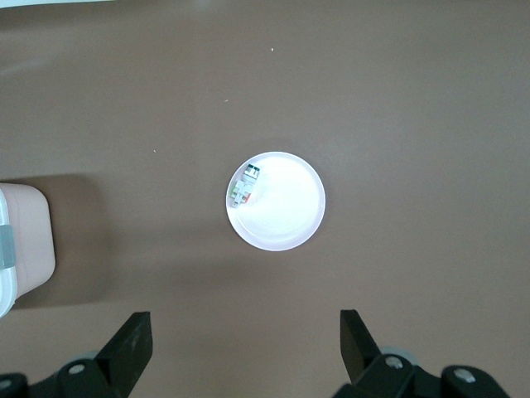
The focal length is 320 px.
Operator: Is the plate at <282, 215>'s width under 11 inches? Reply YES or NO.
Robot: YES.
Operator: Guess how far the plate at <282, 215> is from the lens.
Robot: 61.1 centimeters.
